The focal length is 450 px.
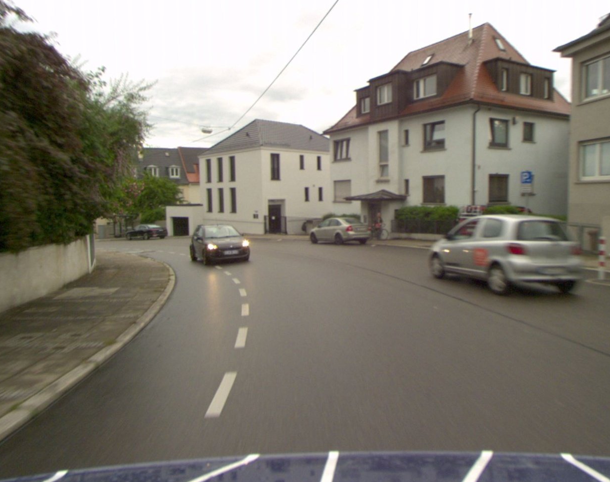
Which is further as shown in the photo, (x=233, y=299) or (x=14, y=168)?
(x=233, y=299)

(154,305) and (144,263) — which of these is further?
(144,263)

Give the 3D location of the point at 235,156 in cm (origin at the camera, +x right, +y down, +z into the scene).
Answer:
(-622, -781, 4196)

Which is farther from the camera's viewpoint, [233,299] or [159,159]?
[159,159]

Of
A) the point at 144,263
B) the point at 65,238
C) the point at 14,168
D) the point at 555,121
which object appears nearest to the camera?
the point at 14,168

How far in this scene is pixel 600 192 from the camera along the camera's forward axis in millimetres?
15875

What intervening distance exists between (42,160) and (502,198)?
2316 cm

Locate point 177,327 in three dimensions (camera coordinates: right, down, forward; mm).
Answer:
(-2085, 1423, 7779)

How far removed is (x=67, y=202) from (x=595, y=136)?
17154mm

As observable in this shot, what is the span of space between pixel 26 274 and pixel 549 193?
1044 inches

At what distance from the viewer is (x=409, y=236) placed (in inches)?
1014

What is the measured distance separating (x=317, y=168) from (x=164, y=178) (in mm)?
20836

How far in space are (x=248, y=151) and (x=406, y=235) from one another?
1927cm

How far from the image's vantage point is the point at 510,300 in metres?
8.22

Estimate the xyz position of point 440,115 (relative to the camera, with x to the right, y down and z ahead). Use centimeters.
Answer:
(757, -693, 2440)

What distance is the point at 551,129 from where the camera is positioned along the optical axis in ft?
84.6

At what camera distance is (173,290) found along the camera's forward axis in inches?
454

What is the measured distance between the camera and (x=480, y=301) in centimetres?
816

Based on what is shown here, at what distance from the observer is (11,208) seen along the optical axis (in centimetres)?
530

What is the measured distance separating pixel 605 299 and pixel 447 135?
59.7ft

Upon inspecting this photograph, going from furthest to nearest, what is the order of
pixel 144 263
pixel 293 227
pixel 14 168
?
pixel 293 227, pixel 144 263, pixel 14 168

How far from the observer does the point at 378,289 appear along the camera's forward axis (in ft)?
32.0

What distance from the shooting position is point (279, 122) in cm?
4575
